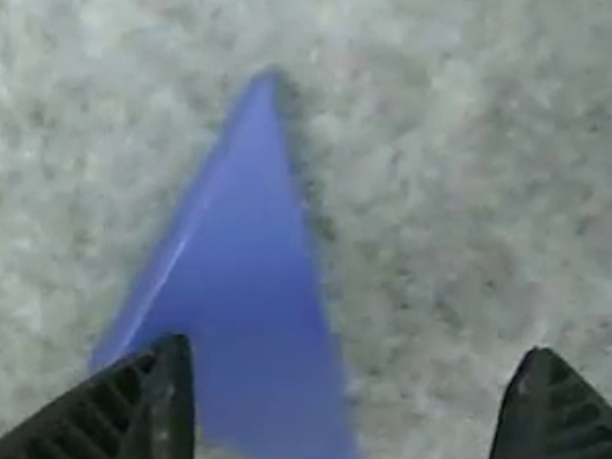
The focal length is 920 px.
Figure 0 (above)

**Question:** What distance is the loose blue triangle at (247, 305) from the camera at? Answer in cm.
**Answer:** Somewhere near 13.1 centimeters.

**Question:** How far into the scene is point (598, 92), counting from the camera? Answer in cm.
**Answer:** Roughly 14.1 centimeters from the viewpoint.

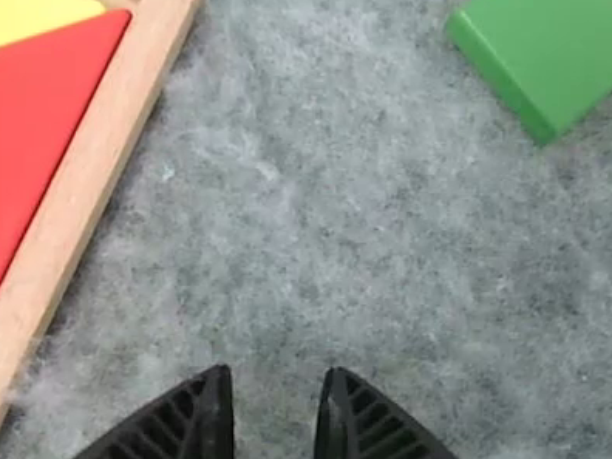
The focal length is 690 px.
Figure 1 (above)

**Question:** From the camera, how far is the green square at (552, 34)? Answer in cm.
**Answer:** Estimated at 16.0 centimeters.

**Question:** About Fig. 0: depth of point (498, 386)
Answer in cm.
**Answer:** Approximately 15.4 centimeters.

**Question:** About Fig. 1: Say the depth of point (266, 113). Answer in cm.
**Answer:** Looks like 15.5 centimeters.

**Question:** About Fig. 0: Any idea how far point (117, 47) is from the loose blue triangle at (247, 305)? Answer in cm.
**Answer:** Somewhere around 4.0 centimeters.

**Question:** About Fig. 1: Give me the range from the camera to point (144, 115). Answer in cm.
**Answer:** About 14.6 centimeters.

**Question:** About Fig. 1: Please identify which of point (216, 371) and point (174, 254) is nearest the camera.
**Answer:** That's point (216, 371).

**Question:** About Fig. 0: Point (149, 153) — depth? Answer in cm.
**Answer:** About 12.8 centimeters from the camera.

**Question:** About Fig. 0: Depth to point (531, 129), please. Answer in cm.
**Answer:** Depth: 14.0 centimeters.

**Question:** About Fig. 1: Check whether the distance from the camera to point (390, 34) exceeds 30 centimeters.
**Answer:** no

